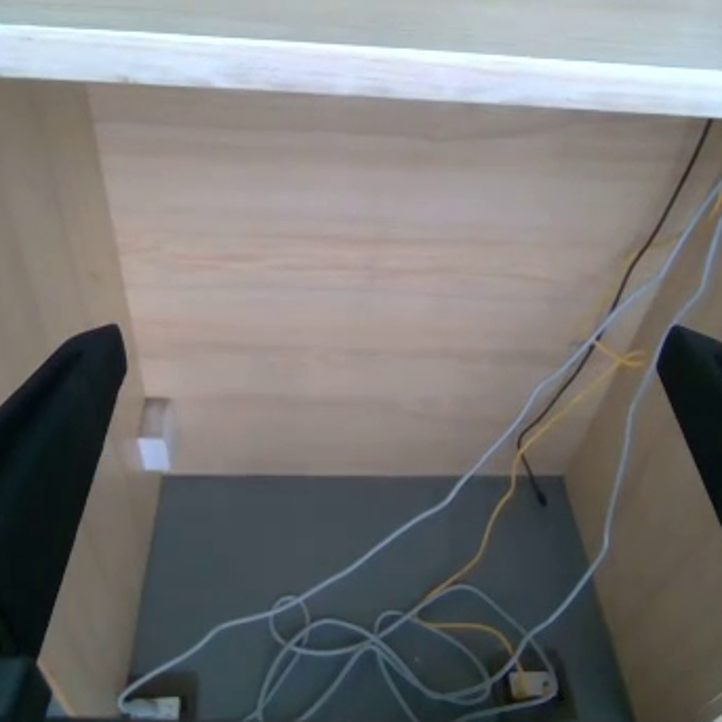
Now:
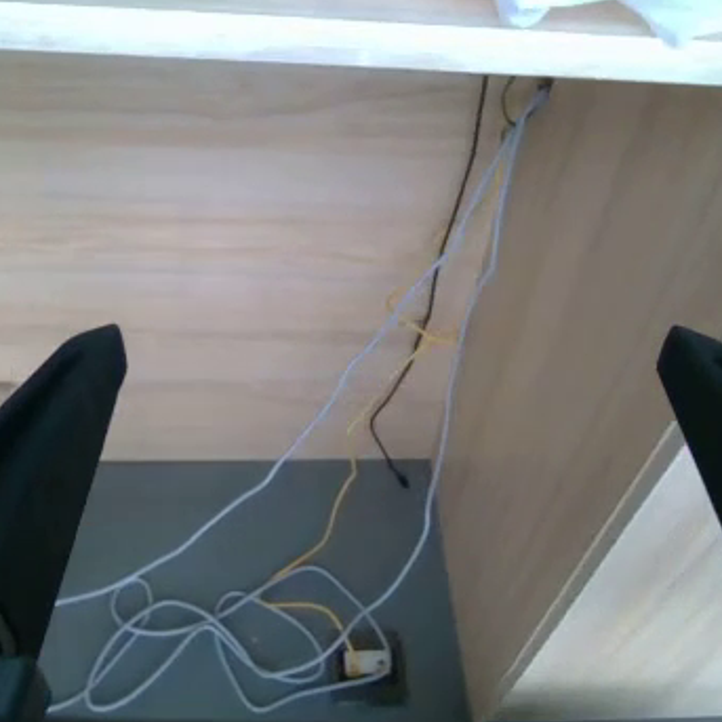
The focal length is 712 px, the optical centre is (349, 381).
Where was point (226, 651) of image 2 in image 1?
[391, 671]
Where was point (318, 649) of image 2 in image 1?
[484, 670]
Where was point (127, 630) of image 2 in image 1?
[290, 649]
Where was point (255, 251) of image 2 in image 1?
[443, 271]
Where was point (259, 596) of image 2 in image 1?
[417, 616]
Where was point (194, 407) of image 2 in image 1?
[343, 424]
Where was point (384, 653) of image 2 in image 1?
[548, 675]
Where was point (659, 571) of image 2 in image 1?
out of view
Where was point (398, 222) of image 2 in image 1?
[592, 243]
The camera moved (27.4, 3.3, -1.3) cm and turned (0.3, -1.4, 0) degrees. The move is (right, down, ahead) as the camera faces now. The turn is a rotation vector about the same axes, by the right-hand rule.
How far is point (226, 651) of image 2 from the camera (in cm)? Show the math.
In image 1: (391, 671)
Lens distortion: small
Without the rotation = (391, 671) rotated by (-0.3, 1.4, 0) degrees = (409, 676)
Parallax in x = 409 - 226 = 183 px
Pixels from centre = 409 - 349 = 60 px
Depth = (focal length · move right - pixels from centre · move ahead) / parallax = (712 · 27.4 - 60 · (-1.3)) / 183 = (19508.8 - (-78)) / 183 = 19586.8 / 183 = 107.0 cm
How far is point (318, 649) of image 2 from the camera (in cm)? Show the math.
In image 1: (484, 670)
Lens distortion: small
Without the rotation = (484, 670) rotated by (-0.3, 1.4, 0) degrees = (502, 676)
Parallax in x = 502 - 318 = 184 px
Pixels from centre = 502 - 349 = 153 px
Depth = (focal length · move right - pixels from centre · move ahead) / parallax = (712 · 27.4 - 153 · (-1.3)) / 184 = (19508.8 - (-198.9)) / 184 = 19707.7 / 184 = 107.1 cm
